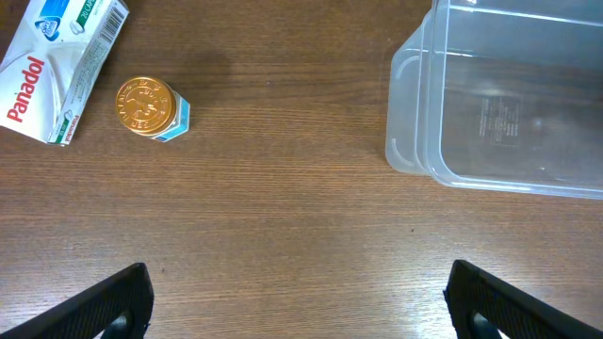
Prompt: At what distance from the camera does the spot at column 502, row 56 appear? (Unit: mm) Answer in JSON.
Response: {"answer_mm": 285}

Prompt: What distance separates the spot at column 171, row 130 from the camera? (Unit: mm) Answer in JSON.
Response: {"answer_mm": 229}

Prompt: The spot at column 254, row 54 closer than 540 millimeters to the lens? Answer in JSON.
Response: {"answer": true}

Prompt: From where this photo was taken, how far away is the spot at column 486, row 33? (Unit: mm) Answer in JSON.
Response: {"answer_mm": 250}

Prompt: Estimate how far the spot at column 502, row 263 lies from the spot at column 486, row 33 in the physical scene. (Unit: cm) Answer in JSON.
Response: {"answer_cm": 20.9}

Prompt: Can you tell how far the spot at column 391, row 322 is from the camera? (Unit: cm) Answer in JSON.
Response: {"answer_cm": 27.9}

